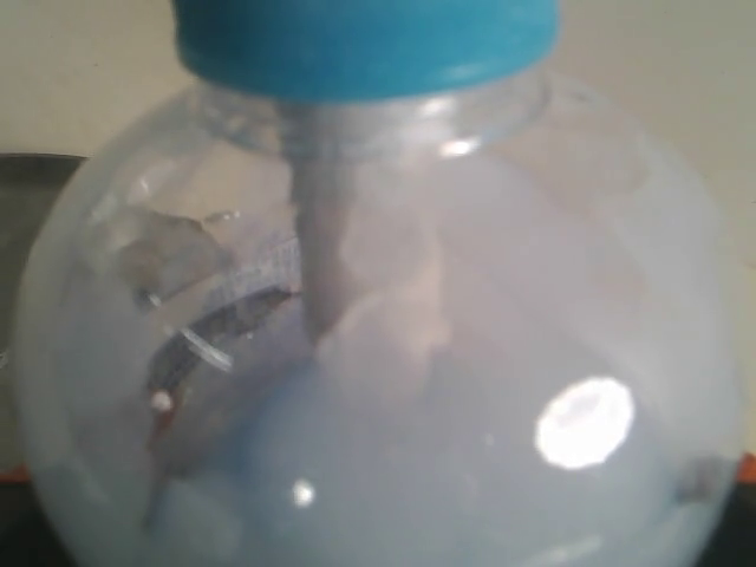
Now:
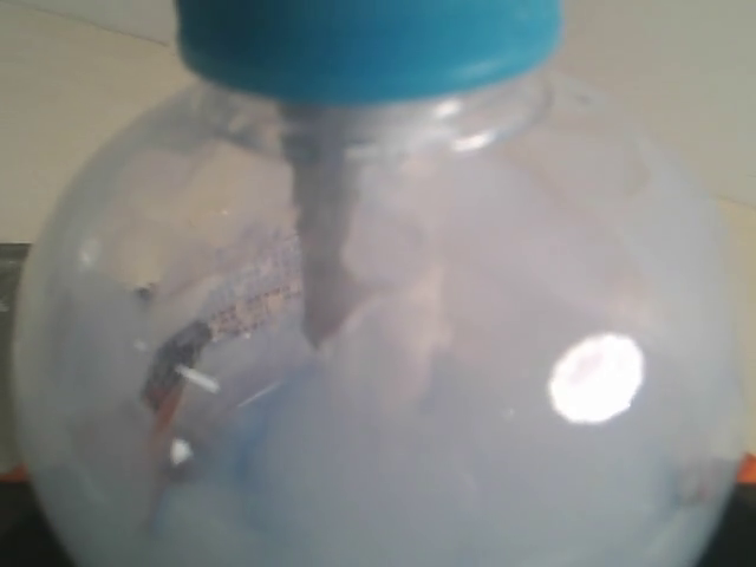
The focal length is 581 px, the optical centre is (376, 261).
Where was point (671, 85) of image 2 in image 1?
out of view
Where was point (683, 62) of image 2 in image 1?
out of view
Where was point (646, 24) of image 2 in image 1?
out of view
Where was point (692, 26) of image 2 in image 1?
out of view
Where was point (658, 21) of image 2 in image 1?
out of view
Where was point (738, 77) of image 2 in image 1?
out of view
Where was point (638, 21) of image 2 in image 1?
out of view
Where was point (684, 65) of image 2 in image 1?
out of view
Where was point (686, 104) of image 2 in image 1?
out of view
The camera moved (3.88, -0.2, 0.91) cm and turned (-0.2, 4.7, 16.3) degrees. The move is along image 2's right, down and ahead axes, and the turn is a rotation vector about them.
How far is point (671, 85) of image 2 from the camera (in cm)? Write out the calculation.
In image 1: out of view, so can't triangulate
Estimated depth ≈ 39.4 cm
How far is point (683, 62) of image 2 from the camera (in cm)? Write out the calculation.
In image 1: out of view, so can't triangulate
Estimated depth ≈ 38.3 cm
